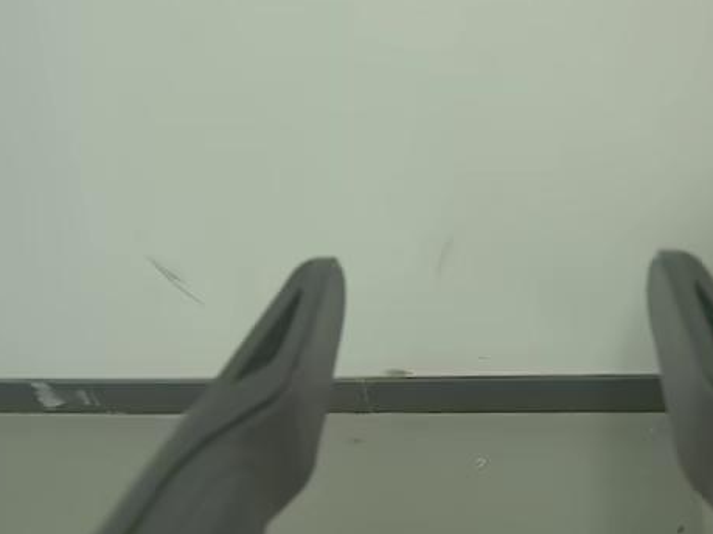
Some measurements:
Operator: What distance is there between the point at (474,376) and the point at (589,270) (millimeters)?
Robot: Around 133 millimeters
Operator: What distance is there between the point at (615,364) and the point at (401,202) (millimeters)?
Robot: Around 221 millimeters
Operator: What distance is there between the point at (202,6) and the point at (662,45) (millimeters)?
Robot: Around 294 millimeters
Operator: How far away from the viewer does the point at (202,6) sit (millimeters)?
Robot: Around 517 millimeters
Operator: Which is farther away in this picture, the point at (662,45) or the point at (615,364)?
Robot: The point at (615,364)
Operator: What's the z-distance of the point at (589,270) from the camera (millimeters)?
Robot: Around 565 millimeters
Operator: Work out how far the point at (401,202) is from the camera's viewpoint. Give it in millimeters.
Robot: Around 560 millimeters
Operator: Tell me how far into the scene the point at (474,376) sits, measured from the camera. Give it in millimeters.
Robot: Around 626 millimeters
